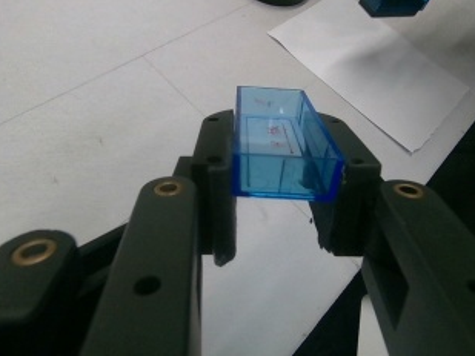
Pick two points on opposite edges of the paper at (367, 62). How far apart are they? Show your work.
Real size ≈ 14.8 cm
Endpoints: (305, 11), (442, 122)
Size in the image = √((442 − 305)² + (122 − 11)²) = 176 px
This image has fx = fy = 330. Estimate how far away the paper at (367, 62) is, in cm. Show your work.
Depth = focal length × real size ÷ size in the image = 330 × 14.8 ÷ 176 = 27.8 cm
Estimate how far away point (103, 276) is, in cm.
6.8
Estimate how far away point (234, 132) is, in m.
0.106
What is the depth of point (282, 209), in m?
0.198
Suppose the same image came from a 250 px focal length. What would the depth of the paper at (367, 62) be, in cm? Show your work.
Depth = focal length × real size ÷ size in the image = 250 × 14.8 ÷ 176 = 21.0 cm
